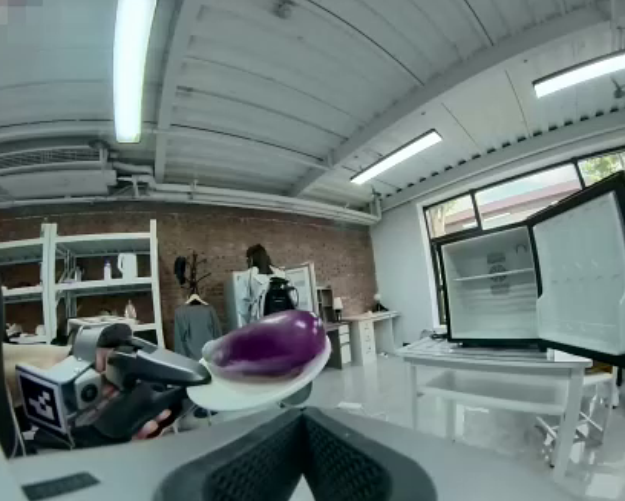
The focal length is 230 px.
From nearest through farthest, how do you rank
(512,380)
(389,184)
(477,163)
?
1. (512,380)
2. (477,163)
3. (389,184)

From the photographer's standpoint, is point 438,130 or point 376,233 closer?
point 438,130

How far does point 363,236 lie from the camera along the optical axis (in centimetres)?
477.9

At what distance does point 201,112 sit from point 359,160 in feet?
6.810

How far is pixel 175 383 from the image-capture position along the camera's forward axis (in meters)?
0.192

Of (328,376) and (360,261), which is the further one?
(360,261)

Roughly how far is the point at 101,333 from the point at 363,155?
341.1cm

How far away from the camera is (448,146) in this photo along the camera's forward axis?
2961 millimetres

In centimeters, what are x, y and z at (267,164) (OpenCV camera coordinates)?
(-59.8, -117.3, 311.7)

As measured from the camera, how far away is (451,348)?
2.960 ft

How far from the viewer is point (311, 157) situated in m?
3.090

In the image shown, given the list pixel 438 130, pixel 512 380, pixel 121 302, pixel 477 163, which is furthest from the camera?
pixel 477 163

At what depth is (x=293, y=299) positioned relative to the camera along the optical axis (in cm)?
162.6

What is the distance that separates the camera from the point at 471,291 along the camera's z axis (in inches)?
41.12

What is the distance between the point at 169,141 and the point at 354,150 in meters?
2.073

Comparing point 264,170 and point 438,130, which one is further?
point 264,170

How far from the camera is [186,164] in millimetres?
2743

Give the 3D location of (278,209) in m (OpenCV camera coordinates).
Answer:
(-0.514, -0.630, 3.519)

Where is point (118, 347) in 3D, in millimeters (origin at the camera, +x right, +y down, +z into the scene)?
(-220, 98, 197)

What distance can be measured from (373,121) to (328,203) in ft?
5.997

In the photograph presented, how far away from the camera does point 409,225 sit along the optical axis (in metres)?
4.195

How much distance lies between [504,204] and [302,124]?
316.9cm

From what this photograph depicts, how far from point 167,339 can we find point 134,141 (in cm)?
208.4
